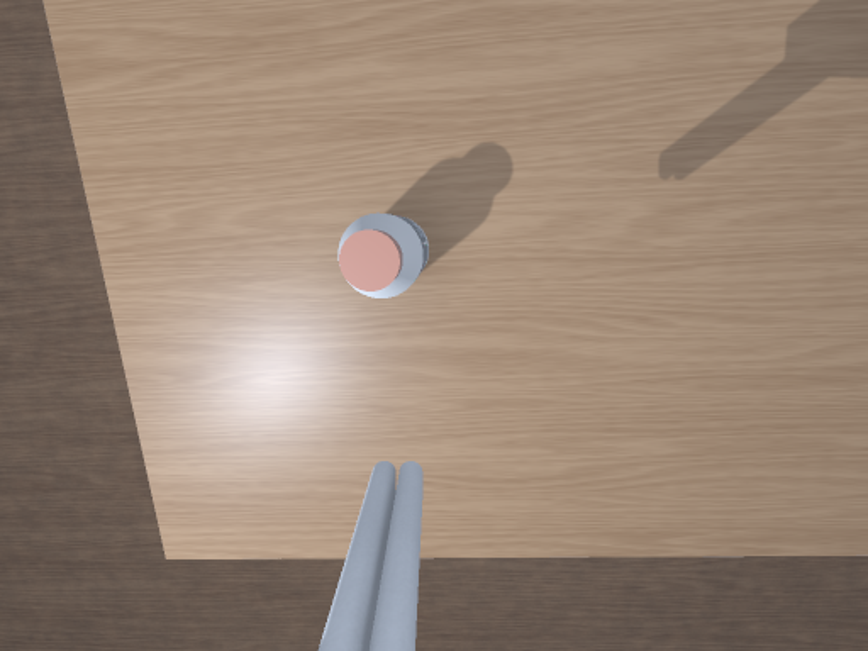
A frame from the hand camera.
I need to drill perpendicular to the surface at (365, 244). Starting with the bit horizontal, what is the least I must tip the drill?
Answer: 90°.
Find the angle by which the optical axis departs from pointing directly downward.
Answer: 13°.
